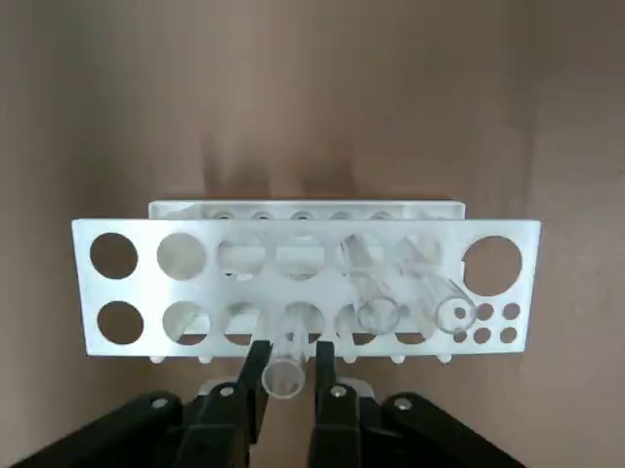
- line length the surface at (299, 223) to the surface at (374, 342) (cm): 7.0
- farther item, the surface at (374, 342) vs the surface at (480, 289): surface at (480, 289)
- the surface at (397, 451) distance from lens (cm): 9.7
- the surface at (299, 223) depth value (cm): 17.6
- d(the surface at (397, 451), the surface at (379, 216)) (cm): 18.4
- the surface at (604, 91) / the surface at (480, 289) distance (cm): 16.0
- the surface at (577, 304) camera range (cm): 28.9
